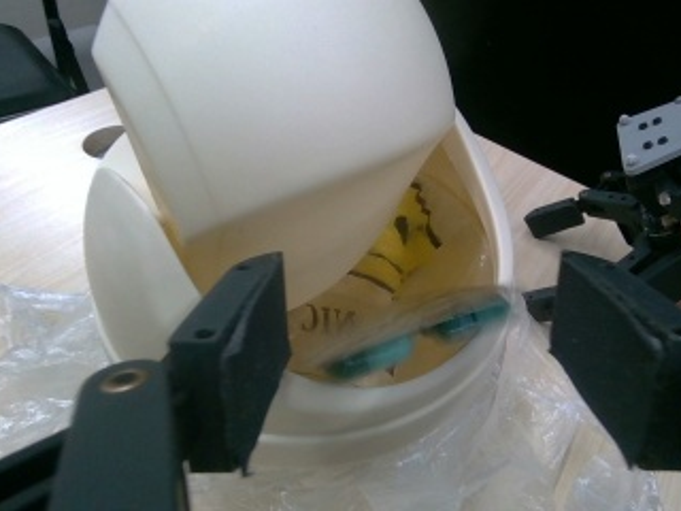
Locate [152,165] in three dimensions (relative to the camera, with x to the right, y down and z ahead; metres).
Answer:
(-0.039, -0.019, 0.099)

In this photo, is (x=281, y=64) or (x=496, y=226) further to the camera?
(x=496, y=226)

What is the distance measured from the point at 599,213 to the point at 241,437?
1.071 feet

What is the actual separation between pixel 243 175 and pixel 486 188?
0.084 meters

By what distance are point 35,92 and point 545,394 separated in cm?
98.8

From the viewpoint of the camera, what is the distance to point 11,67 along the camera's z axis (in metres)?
0.923

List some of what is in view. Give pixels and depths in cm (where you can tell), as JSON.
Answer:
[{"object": "small blurred packet", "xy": [420, 337]}, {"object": "bin", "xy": [373, 420], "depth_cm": 11.2}, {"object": "domed swing lid", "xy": [267, 118], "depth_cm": 10.1}]

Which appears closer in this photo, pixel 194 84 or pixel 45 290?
pixel 194 84

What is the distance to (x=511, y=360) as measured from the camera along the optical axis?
27.4cm

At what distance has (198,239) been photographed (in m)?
0.105

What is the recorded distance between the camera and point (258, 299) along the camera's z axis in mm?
81

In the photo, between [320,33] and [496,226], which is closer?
[320,33]

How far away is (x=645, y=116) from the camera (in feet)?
0.826

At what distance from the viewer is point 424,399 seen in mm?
117

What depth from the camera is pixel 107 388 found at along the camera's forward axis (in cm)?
6.4

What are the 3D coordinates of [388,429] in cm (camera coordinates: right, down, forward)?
(1.2, 4.4, 11.5)

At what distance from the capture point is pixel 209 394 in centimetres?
6.8
